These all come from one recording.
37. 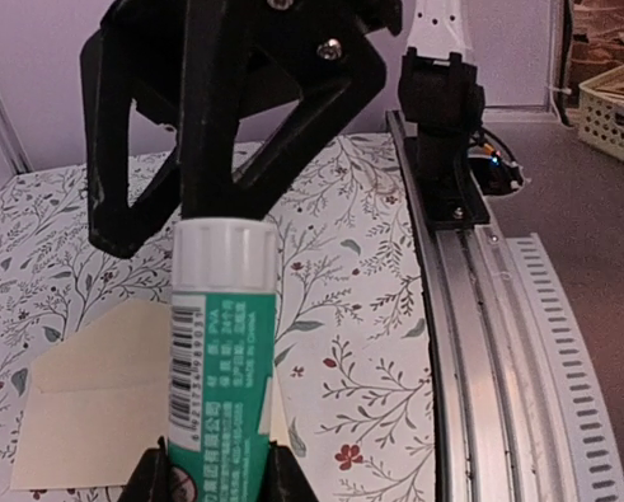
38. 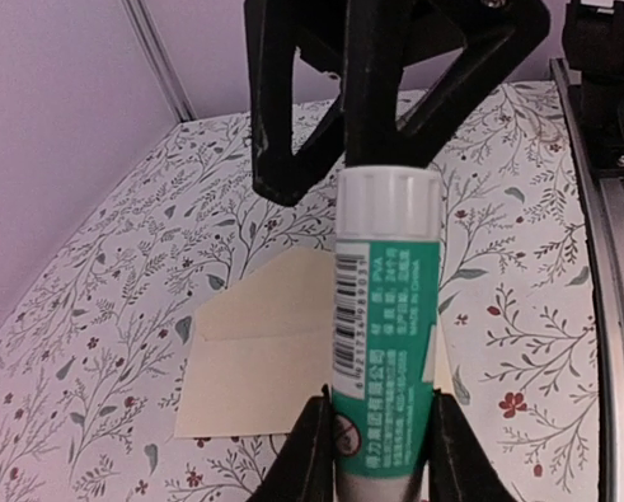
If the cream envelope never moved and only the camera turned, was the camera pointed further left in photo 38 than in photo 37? Yes.
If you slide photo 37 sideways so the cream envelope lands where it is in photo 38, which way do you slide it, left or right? Right.
